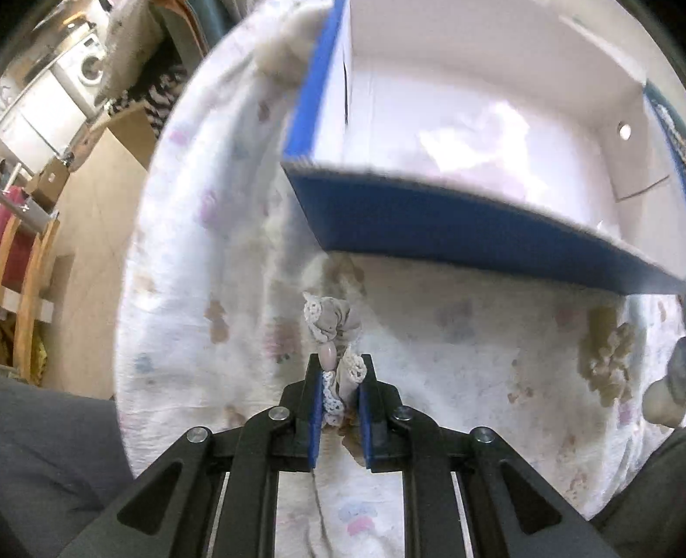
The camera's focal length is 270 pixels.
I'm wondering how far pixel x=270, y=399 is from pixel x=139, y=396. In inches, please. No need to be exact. Around 3 in, point to point.
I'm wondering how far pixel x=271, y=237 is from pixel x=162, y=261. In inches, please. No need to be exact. Around 3 in, point to point.
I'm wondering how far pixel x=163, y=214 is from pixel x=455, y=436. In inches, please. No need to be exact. Around 9 in, point to point.
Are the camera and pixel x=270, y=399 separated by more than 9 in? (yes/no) no
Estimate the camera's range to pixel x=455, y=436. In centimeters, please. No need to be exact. I'd estimate 7 cm.
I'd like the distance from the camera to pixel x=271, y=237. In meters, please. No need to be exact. It's 0.18 m away.
